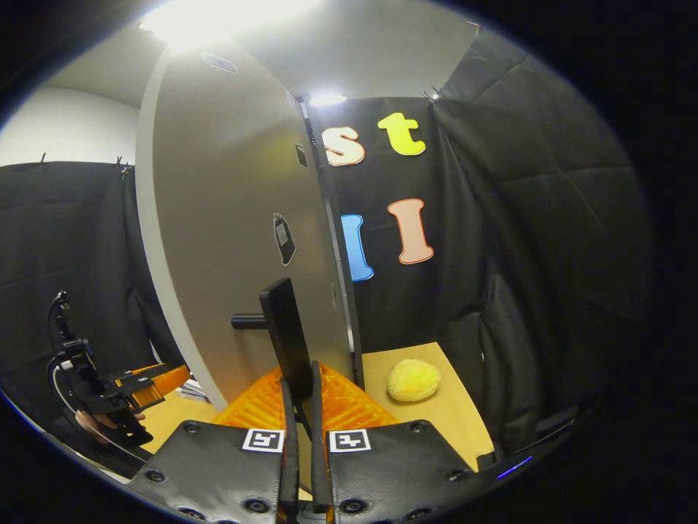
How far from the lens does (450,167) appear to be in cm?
92.8

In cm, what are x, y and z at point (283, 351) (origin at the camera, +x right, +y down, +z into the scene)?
(-3.2, 5.2, 10.7)

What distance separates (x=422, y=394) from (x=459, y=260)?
0.662 meters

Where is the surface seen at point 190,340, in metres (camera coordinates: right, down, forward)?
(-0.076, 0.044, 0.088)

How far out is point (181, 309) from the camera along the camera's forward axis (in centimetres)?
8.6

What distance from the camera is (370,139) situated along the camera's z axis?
2.999ft

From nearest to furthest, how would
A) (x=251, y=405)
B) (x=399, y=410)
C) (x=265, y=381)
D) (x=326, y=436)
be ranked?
(x=326, y=436) < (x=251, y=405) < (x=265, y=381) < (x=399, y=410)

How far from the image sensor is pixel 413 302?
1.016 m

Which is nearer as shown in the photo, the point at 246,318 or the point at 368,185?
the point at 246,318

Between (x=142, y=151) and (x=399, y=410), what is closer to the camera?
(x=142, y=151)

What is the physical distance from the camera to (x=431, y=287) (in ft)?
3.322

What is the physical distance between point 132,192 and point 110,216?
185 millimetres

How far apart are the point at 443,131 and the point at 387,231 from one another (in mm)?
653

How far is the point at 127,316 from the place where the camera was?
0.652 m

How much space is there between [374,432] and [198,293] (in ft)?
0.361

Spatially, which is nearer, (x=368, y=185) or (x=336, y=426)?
(x=336, y=426)

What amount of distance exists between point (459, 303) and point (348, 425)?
3.528 ft

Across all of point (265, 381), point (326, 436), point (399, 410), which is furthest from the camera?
point (399, 410)

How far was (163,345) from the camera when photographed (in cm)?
72.0

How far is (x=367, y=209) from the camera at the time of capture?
3.113ft

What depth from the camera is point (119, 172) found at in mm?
684

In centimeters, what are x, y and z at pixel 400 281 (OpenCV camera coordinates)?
(22.8, 9.4, 99.8)

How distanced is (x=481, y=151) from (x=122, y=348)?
182.3 cm
